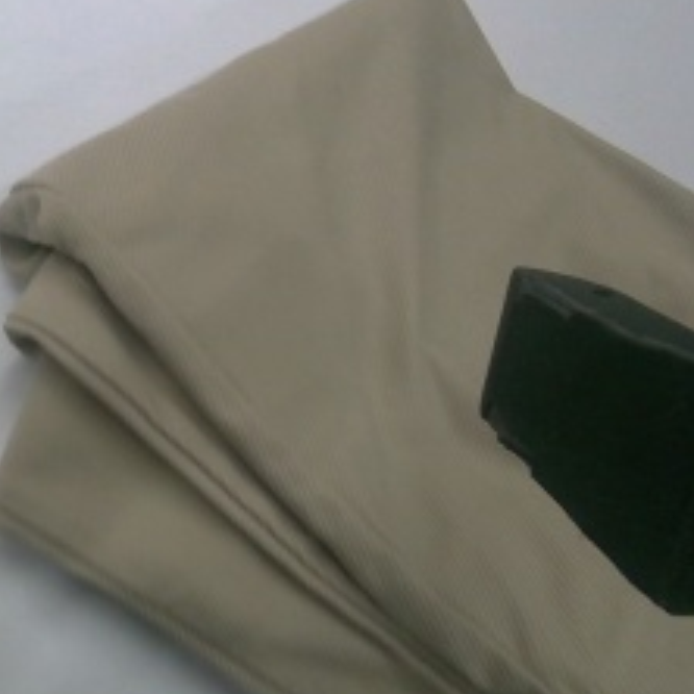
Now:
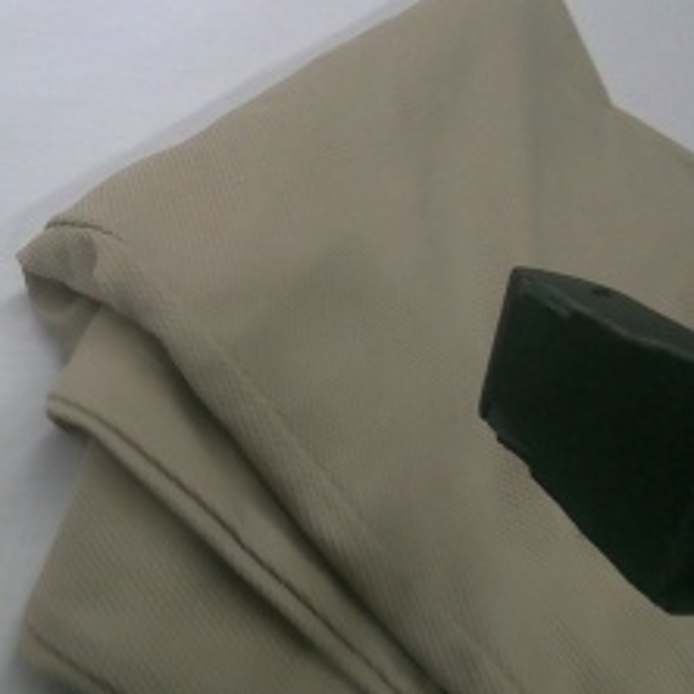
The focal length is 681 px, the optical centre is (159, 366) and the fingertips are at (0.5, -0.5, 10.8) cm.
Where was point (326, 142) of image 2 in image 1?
[243, 126]
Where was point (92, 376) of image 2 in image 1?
[45, 303]
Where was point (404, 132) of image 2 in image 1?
[312, 117]
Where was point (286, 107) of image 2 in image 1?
[212, 101]
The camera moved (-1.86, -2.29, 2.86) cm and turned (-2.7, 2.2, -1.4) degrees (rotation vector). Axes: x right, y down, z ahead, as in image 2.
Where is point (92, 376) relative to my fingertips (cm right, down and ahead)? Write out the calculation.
Same point in image 1: (45, 303)
Lens distortion: small
Corrected for the turn = (45, 303) rotated by (2.7, -2.2, 1.4) degrees = (19, 267)
Shift in y = 267 − 376 = -109 px
Pixels from centre = 267 − 366 = -99 px
Depth = (focal length × move down − pixels from centre × move ahead) / shift = (681 × (-2.29) − (-99) × 2.86) / (-109) = (-1559.49 − (-283.14)) / (-109) = -1276.35 / (-109) = 11.7 cm
Right of the camera = (x − centre x) × depth / focal length = (92 − 159) × 11.7 / 681 = -1.2 cm
Down from the camera = (y − centre y) × depth / focal length = (376 − 366) × 11.7 / 681 = 0.2 cm
From the fingertips = (right, down, depth) − fingertips = (-1.2, 0.2, 11.7) − (0.5, -0.5, 10.8) = (-1.7, 0.7, 0.9) cm
Would closing now pinch that exact spot? maybe
